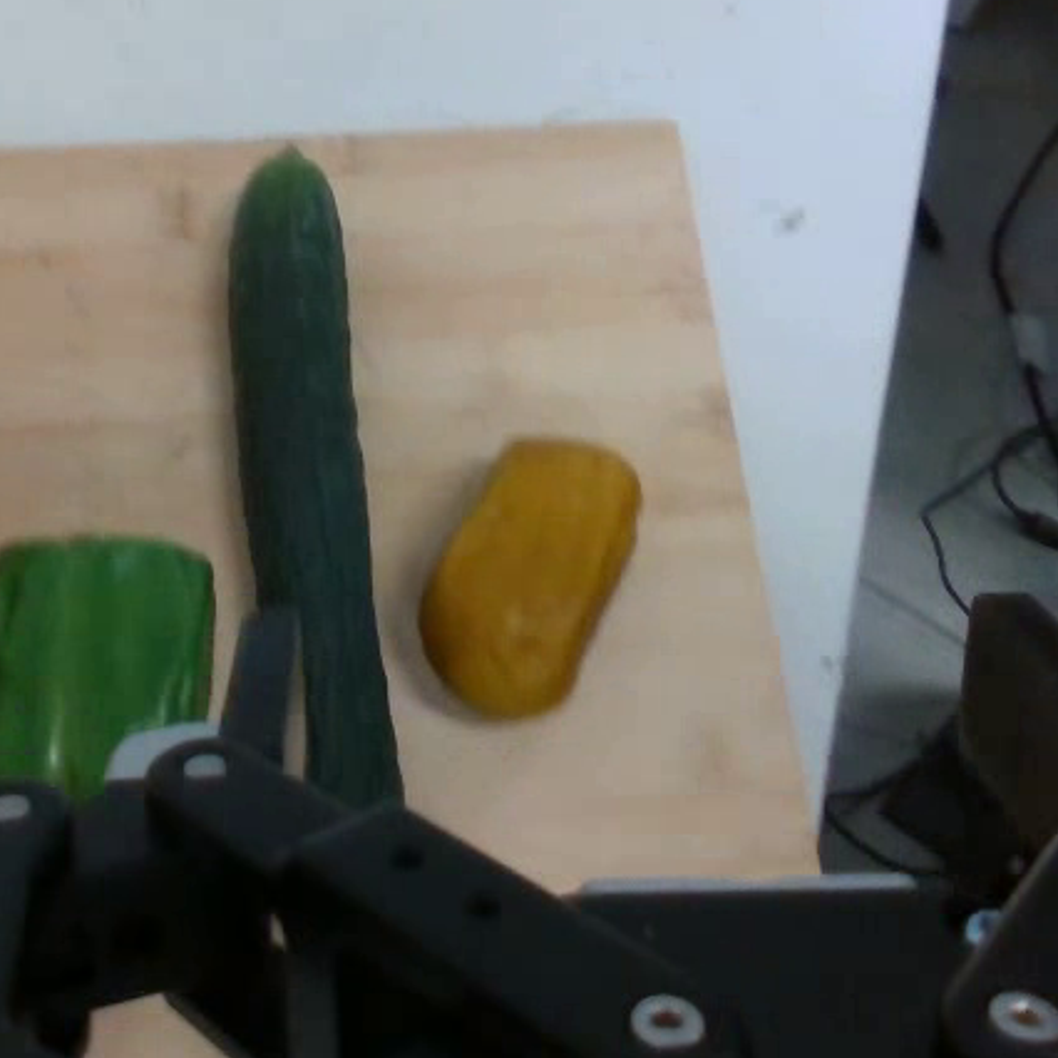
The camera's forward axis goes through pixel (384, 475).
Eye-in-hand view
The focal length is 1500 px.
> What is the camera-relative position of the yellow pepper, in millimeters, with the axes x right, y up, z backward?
41, -32, -441
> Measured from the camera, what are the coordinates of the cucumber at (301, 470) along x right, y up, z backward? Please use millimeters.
-26, 1, -466
